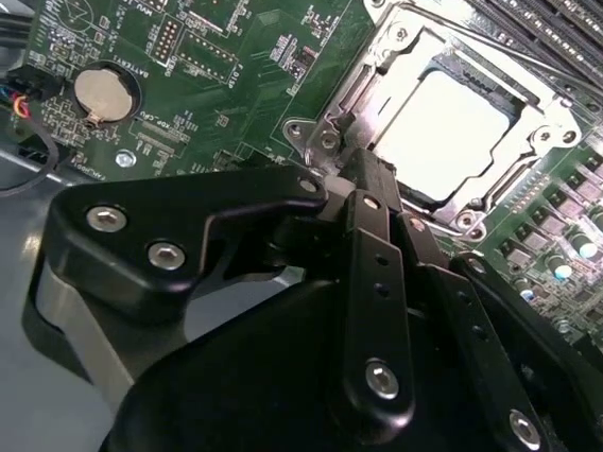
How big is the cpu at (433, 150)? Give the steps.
Physical size: about 4.3 cm
Edges: (409, 186), (475, 93)
Apparent size = sqrt((475 - 409)^2 + (186 - 93)^2) = 114 px
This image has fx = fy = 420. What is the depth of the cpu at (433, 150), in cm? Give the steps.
Distance from the camera = focal length * physical size / apparent size = 420 * 4.3 / 114 = 15.8 cm
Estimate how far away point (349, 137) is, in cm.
16.1
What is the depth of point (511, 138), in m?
0.163
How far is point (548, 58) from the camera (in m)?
0.151
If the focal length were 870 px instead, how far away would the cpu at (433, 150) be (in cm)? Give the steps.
Distance from the camera = focal length * physical size / apparent size = 870 * 4.3 / 114 = 32.8 cm
